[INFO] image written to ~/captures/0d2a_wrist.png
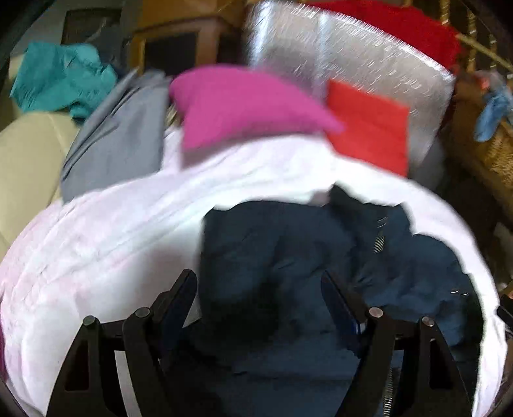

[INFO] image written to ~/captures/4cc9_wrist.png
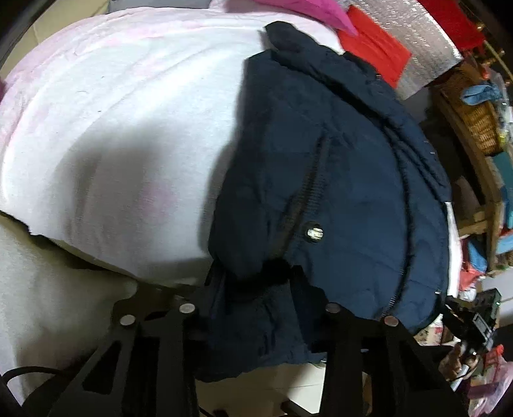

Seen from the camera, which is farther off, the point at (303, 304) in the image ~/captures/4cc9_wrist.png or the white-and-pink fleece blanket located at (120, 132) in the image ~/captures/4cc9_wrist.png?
white-and-pink fleece blanket located at (120, 132) in the image ~/captures/4cc9_wrist.png
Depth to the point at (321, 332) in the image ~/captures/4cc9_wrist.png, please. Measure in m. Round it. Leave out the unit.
0.06
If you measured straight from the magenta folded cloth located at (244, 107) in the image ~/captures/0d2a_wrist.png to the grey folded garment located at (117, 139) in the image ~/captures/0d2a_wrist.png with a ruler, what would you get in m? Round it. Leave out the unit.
0.29
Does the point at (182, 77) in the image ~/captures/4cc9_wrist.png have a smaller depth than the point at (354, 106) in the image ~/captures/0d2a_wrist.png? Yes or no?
yes
